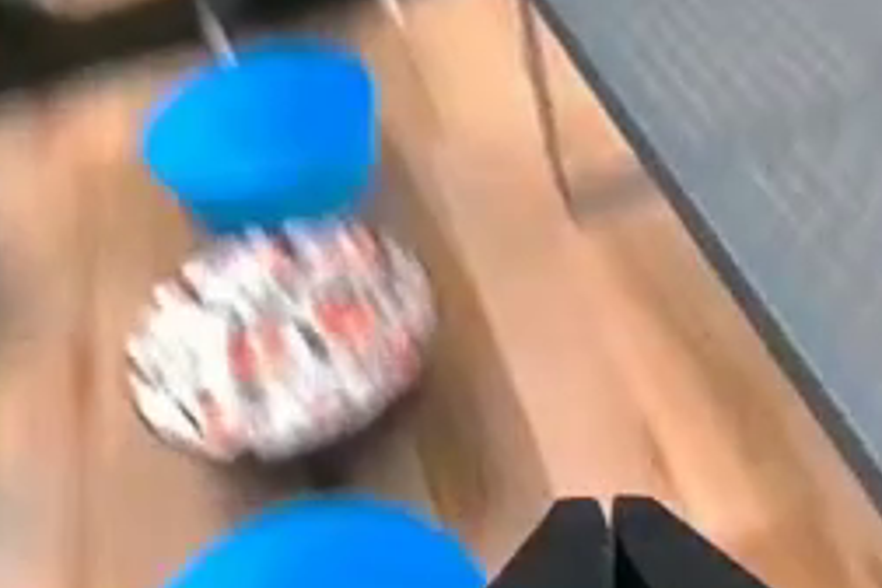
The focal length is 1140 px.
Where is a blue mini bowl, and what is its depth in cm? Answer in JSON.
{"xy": [264, 124], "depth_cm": 59.6}
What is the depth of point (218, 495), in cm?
44.9
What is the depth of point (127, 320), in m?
0.538
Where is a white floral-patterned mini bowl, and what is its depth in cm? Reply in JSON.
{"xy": [281, 341], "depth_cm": 47.6}
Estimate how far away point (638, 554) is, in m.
0.090
